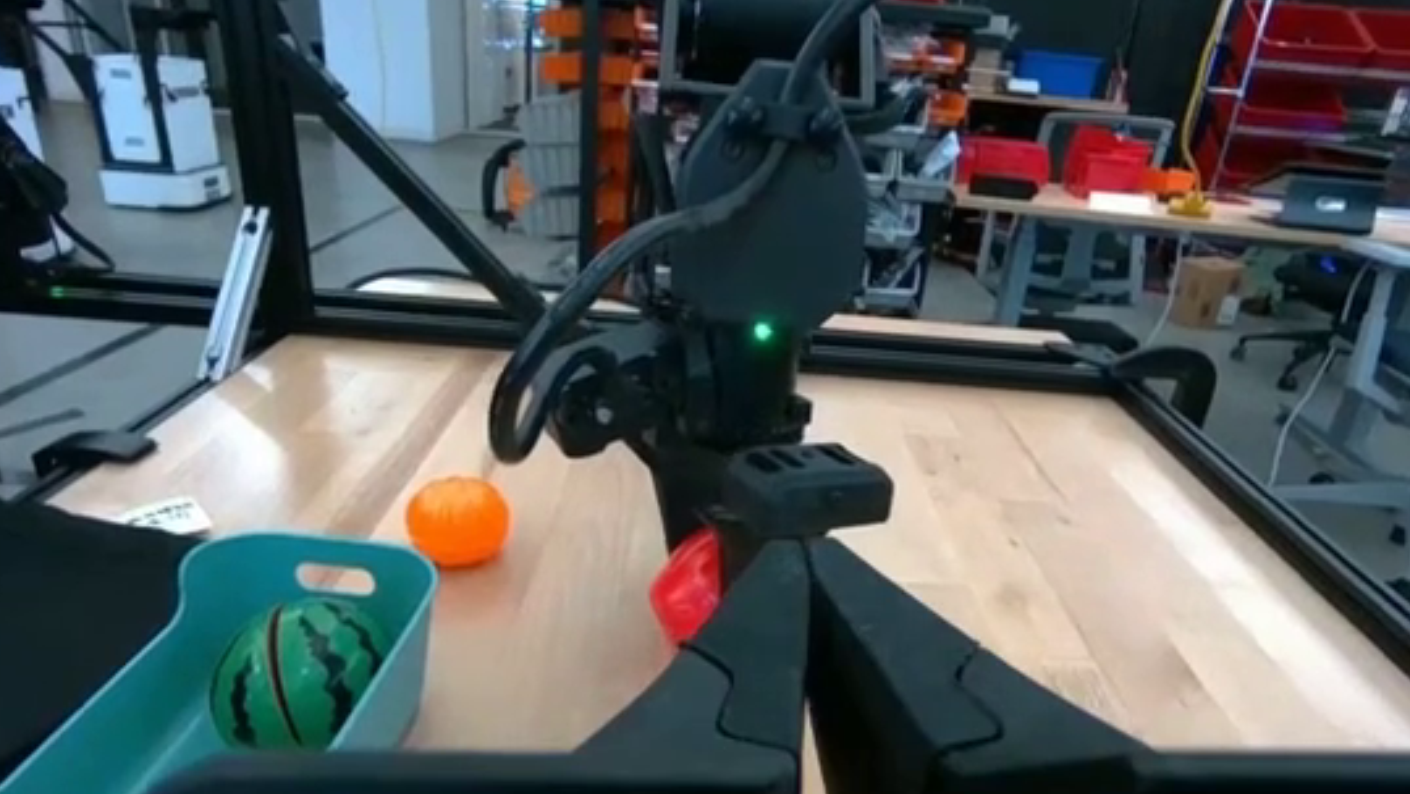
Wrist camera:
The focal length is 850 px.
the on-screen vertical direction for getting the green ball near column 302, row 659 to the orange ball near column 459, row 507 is up
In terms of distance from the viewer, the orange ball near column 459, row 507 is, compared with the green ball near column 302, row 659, farther.
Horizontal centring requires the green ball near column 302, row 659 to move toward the right.
